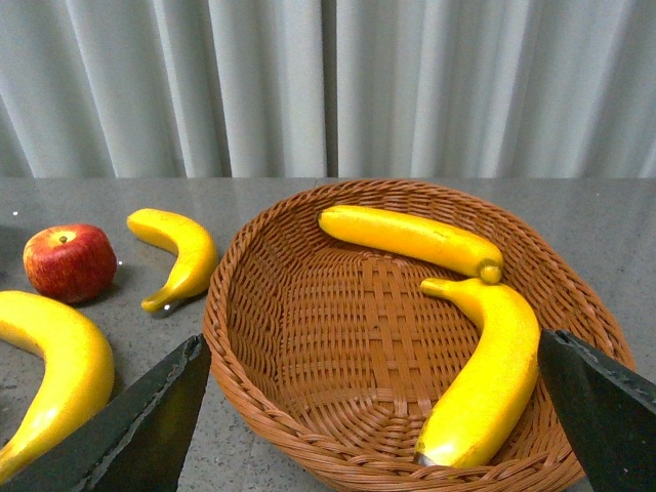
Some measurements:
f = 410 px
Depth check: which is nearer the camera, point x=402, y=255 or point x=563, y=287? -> point x=563, y=287
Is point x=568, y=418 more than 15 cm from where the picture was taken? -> no
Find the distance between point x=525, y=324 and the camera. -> 26 cm
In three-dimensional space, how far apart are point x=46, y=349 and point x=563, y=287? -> 36 cm
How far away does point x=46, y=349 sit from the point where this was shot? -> 28 cm
